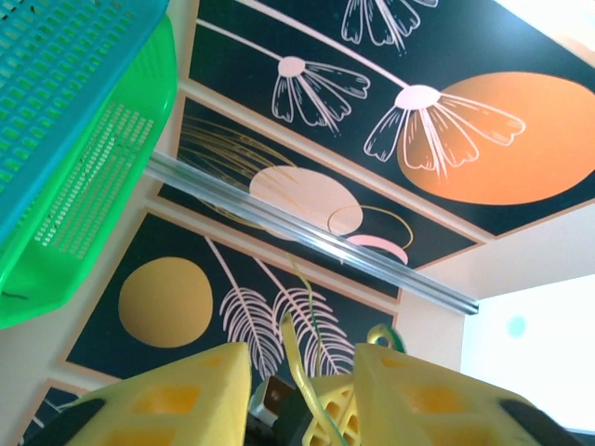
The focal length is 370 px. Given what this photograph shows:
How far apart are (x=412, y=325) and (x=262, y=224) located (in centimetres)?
44.1

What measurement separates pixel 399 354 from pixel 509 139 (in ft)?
1.662

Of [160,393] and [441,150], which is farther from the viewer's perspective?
[441,150]

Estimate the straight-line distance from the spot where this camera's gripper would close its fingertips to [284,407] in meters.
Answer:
0.211

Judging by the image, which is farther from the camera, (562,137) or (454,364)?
(454,364)

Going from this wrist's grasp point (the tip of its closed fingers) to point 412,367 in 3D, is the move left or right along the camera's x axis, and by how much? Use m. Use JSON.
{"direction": "right", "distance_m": 0.023}

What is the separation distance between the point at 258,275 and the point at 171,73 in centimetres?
43.9

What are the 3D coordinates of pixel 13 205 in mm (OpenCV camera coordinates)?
(-210, -14, 270)

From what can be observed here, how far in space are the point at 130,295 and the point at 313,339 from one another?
15.16 inches

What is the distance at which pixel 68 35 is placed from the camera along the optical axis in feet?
1.034

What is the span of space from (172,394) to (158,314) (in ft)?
2.271

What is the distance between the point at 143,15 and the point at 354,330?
2.343ft

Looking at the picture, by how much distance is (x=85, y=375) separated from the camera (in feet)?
2.067

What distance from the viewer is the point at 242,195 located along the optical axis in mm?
822

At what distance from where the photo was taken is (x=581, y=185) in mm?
521

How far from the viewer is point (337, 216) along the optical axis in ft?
2.613

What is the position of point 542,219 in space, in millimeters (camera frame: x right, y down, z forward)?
(413, -9, 610)

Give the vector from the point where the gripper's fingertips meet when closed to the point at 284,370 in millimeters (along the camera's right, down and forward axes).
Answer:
(-24, 264, 659)

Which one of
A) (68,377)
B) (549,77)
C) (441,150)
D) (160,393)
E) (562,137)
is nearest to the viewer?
(160,393)

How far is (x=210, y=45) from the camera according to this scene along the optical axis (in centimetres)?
50.0

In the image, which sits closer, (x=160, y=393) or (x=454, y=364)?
(x=160, y=393)

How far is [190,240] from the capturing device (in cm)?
77.8

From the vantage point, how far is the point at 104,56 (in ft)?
1.073

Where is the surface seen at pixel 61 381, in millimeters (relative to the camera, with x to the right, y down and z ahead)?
(-395, 264, 615)

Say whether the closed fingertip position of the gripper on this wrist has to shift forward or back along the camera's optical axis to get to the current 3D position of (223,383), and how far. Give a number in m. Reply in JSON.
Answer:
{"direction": "back", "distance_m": 0.024}

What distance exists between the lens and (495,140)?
49.9 centimetres

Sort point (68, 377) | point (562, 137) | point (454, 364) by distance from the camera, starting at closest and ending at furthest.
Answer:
point (562, 137) → point (68, 377) → point (454, 364)
